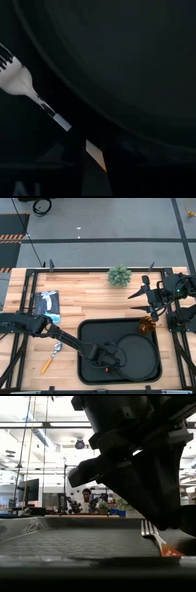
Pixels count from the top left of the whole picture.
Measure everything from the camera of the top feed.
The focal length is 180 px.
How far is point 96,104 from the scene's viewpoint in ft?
0.421

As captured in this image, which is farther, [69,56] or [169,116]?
[169,116]

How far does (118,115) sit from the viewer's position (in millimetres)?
133

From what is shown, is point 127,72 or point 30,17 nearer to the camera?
point 30,17

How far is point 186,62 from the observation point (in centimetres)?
15.6

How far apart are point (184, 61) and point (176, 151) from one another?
7.5 centimetres

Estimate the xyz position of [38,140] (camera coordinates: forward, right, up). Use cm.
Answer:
(11.8, -4.1, -2.9)

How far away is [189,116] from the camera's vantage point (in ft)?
0.504

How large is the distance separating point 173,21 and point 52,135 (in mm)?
132

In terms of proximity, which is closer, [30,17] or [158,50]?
[30,17]

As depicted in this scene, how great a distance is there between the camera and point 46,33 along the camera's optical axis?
11.7 cm

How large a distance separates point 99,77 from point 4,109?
0.227 ft

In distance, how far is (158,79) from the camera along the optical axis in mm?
146

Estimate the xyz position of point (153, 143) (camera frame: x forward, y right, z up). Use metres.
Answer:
(0.139, 0.042, -0.035)

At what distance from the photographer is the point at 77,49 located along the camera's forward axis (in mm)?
124

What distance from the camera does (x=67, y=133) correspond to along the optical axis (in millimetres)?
123

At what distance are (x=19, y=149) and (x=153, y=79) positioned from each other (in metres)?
0.112
